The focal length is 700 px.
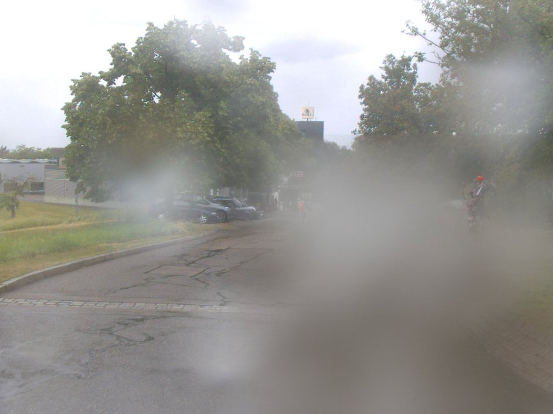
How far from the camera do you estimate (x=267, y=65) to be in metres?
31.2

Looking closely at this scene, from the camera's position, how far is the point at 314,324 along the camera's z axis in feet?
29.9

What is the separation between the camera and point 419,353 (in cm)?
767

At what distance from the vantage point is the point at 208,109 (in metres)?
31.5

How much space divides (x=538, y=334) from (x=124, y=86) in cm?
2454

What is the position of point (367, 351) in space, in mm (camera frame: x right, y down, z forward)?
(963, 1465, 7556)

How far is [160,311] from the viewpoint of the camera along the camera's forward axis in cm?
927

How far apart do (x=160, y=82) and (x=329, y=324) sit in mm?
24259

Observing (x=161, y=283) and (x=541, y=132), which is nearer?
(x=541, y=132)

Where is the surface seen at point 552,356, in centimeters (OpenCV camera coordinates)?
(287, 149, 758)

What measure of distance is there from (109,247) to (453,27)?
11.2 meters

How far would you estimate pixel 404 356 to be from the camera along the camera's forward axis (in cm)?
742

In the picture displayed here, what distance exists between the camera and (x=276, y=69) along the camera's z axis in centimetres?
3122

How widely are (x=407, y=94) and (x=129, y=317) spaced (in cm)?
2578

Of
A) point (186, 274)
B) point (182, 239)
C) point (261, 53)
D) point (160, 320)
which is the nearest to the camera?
point (160, 320)

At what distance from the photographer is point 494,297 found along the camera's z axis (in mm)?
10732

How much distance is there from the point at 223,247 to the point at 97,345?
43.7 feet

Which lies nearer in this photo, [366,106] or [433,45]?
[433,45]

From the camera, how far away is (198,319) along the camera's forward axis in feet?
29.5

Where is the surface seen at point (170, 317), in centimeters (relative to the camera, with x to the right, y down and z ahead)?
(-135, 134, 891)

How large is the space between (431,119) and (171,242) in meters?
14.9

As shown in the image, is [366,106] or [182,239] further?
[366,106]

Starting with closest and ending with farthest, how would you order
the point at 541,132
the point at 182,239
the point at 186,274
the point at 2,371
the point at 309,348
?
the point at 2,371
the point at 309,348
the point at 541,132
the point at 186,274
the point at 182,239
